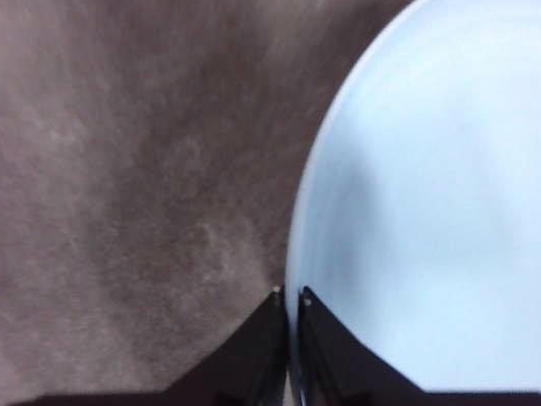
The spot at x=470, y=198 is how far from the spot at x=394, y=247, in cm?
3.6

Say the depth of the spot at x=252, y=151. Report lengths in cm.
19.0

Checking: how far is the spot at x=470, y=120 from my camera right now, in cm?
17.2

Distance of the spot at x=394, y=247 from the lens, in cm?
16.7

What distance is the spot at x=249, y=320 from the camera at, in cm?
10.8

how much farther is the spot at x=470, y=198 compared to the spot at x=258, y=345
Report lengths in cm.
7.7

